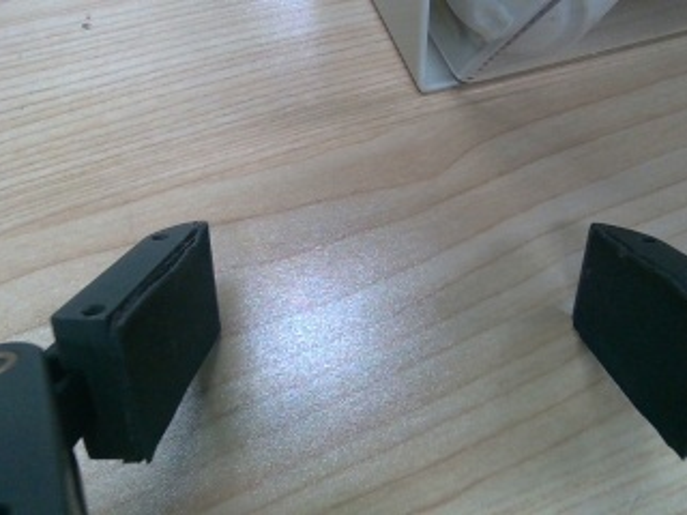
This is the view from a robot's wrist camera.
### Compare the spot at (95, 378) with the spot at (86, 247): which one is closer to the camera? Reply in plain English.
Of the spot at (95, 378) and the spot at (86, 247), nearest the camera position is the spot at (95, 378).

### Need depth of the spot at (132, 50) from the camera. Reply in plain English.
In this image, the depth of the spot at (132, 50) is roughly 140 millimeters.

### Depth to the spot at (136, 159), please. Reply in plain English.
The camera sees the spot at (136, 159) at a depth of 123 millimeters.

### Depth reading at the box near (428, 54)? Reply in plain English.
In camera coordinates, the box near (428, 54) has a depth of 130 millimeters.

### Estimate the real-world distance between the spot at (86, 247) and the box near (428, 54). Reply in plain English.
The box near (428, 54) lies at a distance from the spot at (86, 247) of about 102 millimeters.

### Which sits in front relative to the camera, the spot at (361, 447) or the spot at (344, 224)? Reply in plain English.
Between the spot at (361, 447) and the spot at (344, 224), the lens is nearest to the spot at (361, 447).

